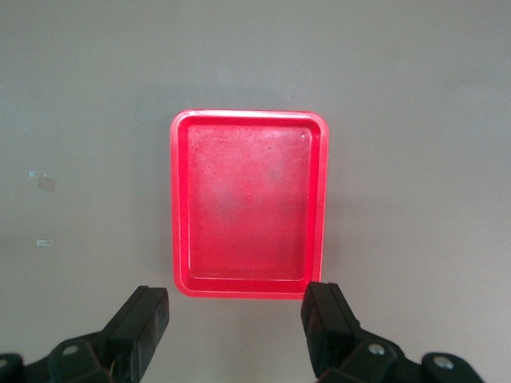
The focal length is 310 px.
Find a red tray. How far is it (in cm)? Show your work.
Position in the image: (249, 169)
Endpoints: (246, 297), (249, 111)
Span in pixels = sqrt((249 - 246)**2 + (297 - 111)**2) = 186 px
True span ~ 32.8 cm
Depth = focal length * true span / span in pixels = 310 * 32.8 / 186 = 54.7 cm
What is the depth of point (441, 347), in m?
0.602
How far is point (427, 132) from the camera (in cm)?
53.8
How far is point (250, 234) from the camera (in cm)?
57.0
